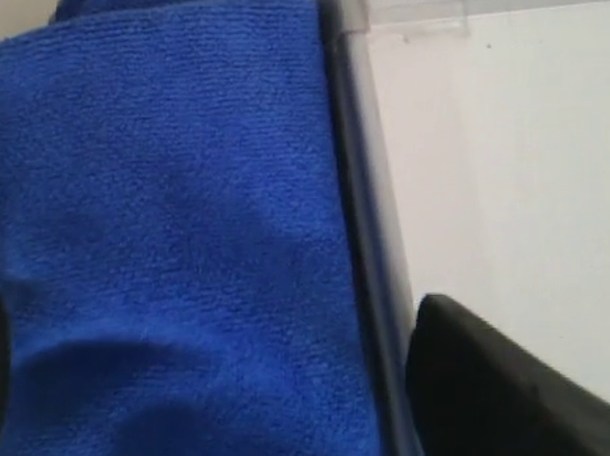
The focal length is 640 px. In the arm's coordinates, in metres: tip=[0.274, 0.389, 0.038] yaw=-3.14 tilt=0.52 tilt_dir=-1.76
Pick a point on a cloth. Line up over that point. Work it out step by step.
Cloth: pixel (160, 273)
Where the gripper would land: (219, 340)
Offset right in the picture ≈ -0.012 m
Offset up in the picture ≈ 0.012 m
Picture right, in the arm's axes = (cos(yaw), sin(yaw)) = (cos(-3.14), sin(-3.14)) = (-1.000, -0.002)
Picture up, in the arm's axes = (-sin(yaw), cos(yaw)) = (0.002, -1.000)
Move = offset right × picture right + offset up × picture up = -0.012 × (-1.000, -0.002) + 0.012 × (0.002, -1.000) = (0.012, -0.012) m
Goal = tip + move = (0.274, 0.389) + (0.012, -0.012) = (0.286, 0.377) m
Distance to move = √(0.012² + (-0.012)²) = 0.017 m
Lined up before moving (within 0.02 m)? 0.017 < 0.02, so yes
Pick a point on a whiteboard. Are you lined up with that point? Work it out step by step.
Whiteboard: pixel (513, 168)
Where the gripper would land: (219, 340)
Offset right in the picture ≈ 0.076 m
Offset up in the picture ≈ 0.040 m
Picture right, in the arm's axes = (cos(yaw), sin(yaw)) = (cos(-3.14), sin(-3.14)) = (-1.000, -0.002)
Picture up, in the arm's axes = (-sin(yaw), cos(yaw)) = (0.002, -1.000)
Move = offset right × picture right + offset up × picture up = 0.076 × (-1.000, -0.002) + 0.040 × (0.002, -1.000) = (-0.076, -0.040) m
Goal = tip + move = (0.274, 0.389) + (-0.076, -0.040) = (0.198, 0.349) m
Distance to move = √((-0.076)² + (-0.040)²) = 0.086 m
Lined up (within 0.02 m)? 0.086 ≥ 0.02, so no
